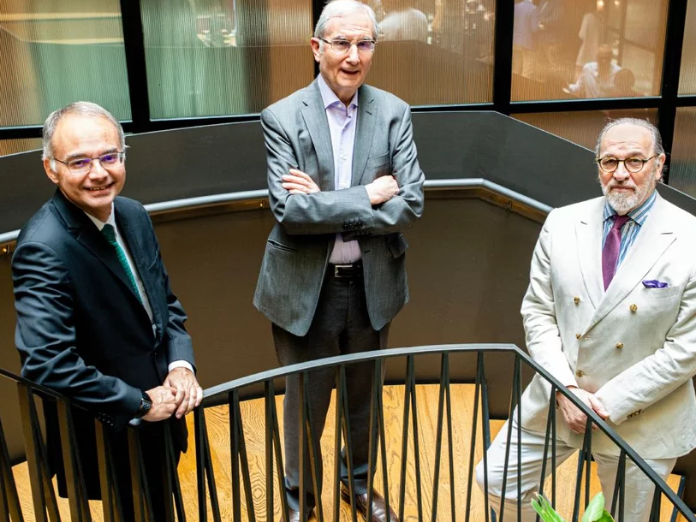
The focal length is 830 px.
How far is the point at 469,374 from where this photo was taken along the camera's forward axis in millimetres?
4083

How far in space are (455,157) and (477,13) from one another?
0.80m

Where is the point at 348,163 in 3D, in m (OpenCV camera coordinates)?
(0.00, -0.32, 2.76)

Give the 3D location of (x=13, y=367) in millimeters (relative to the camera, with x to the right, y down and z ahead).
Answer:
(-1338, 426, 3335)

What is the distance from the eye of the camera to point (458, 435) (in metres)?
3.67

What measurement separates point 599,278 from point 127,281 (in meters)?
1.40

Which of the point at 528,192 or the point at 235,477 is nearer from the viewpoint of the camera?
the point at 235,477

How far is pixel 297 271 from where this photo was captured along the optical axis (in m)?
2.69

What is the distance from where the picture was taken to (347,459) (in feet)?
9.76

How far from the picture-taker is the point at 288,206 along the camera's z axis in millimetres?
2544

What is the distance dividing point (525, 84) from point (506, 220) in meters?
0.84

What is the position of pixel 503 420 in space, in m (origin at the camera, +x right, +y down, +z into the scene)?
(0.75, 0.77, 4.02)

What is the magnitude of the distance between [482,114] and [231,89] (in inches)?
46.1

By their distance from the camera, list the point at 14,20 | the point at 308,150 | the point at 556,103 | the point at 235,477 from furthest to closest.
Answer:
1. the point at 556,103
2. the point at 14,20
3. the point at 308,150
4. the point at 235,477

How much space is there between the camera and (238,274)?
12.2 ft

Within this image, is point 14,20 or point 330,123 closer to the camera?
point 330,123

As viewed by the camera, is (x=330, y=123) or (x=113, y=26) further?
(x=113, y=26)

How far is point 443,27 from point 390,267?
5.81ft

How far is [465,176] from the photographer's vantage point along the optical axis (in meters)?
3.80

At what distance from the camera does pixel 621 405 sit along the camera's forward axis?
8.20 feet

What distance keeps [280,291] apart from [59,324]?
2.86 feet

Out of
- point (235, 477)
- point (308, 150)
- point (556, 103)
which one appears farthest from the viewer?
point (556, 103)

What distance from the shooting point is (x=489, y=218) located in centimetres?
383
